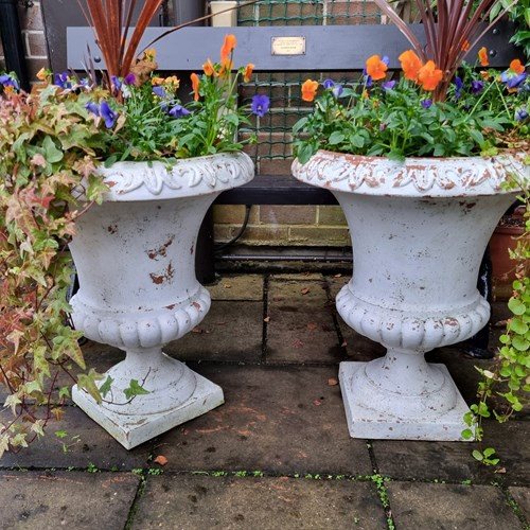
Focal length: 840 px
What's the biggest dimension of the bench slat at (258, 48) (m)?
About 1.37 meters.
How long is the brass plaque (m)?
About 0.10 meters.
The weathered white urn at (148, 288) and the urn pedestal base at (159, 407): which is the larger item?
The weathered white urn.
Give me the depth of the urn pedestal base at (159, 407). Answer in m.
About 2.19 meters.
